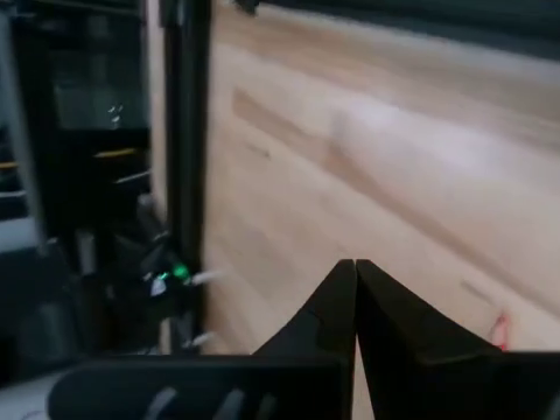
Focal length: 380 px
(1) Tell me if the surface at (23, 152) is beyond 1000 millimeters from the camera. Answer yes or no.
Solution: No.
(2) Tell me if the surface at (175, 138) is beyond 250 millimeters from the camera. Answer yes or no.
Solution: Yes.
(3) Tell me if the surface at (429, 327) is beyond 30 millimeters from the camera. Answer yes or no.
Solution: Yes.
